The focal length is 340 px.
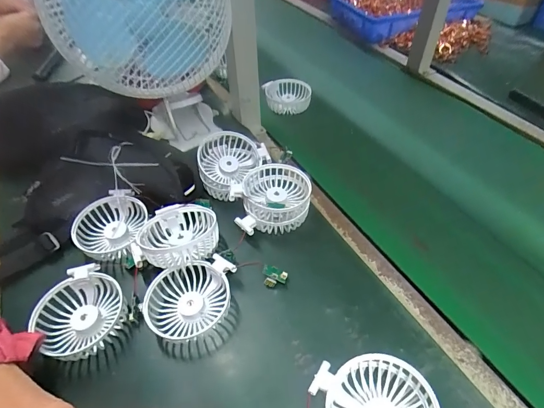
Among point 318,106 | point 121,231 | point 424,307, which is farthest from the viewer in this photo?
point 318,106

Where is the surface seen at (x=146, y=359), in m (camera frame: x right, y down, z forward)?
(-0.133, 0.167, 0.372)

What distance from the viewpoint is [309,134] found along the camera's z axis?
2.242 feet

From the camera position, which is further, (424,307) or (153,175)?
(153,175)

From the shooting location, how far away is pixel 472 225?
469mm

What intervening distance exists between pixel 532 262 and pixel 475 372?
184 millimetres

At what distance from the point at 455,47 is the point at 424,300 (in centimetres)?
70.4

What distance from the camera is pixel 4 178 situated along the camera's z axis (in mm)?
581

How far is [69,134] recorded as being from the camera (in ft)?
1.593

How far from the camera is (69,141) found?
1.595ft

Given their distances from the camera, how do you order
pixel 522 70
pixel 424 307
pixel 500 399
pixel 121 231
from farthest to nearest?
pixel 522 70, pixel 121 231, pixel 424 307, pixel 500 399

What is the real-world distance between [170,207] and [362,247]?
24.9 cm

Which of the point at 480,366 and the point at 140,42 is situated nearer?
the point at 480,366

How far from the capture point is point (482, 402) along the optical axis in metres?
0.311

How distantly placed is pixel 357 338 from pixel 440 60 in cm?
69.2

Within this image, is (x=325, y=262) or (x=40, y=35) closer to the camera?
(x=325, y=262)

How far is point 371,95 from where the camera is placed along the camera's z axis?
2.773ft

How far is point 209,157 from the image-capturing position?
19.74 inches

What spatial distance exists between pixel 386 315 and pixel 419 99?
0.576 metres

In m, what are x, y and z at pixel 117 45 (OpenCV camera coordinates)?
(-0.188, -0.193, 0.426)

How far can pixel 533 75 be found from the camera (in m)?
1.031

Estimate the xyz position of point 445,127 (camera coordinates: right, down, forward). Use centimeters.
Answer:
(35.5, -15.6, 67.0)

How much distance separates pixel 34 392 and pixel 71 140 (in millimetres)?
333
